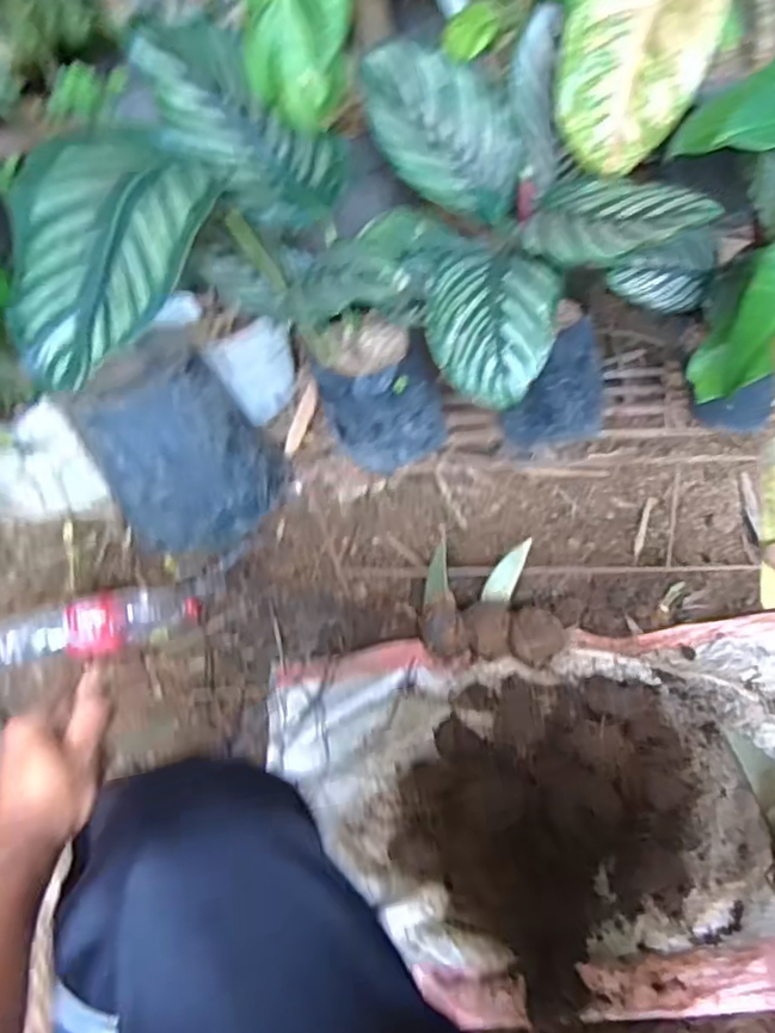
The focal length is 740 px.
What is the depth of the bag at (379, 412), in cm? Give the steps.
Edges: (406, 332), (443, 443)
True size: about 15.2 cm
Size in the image = sqrt((443 - 406)^2 + (443 - 332)^2) = 117 px
Depth = focal length * true size / size in the image = 740 * 15.2 / 117 = 96.1 cm
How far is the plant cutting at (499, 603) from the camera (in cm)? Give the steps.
Edges: (515, 546), (490, 659)
True size: about 16.9 cm
Size in the image = sqrt((515 - 490)^2 + (659 - 546)^2) = 116 px
Depth = focal length * true size / size in the image = 740 * 16.9 / 116 = 107.8 cm
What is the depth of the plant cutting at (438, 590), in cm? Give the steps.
Edges: (441, 537), (463, 653)
True size: about 17.7 cm
Size in the image = sqrt((463 - 441)^2 + (653 - 537)^2) = 118 px
Depth = focal length * true size / size in the image = 740 * 17.7 / 118 = 111.0 cm
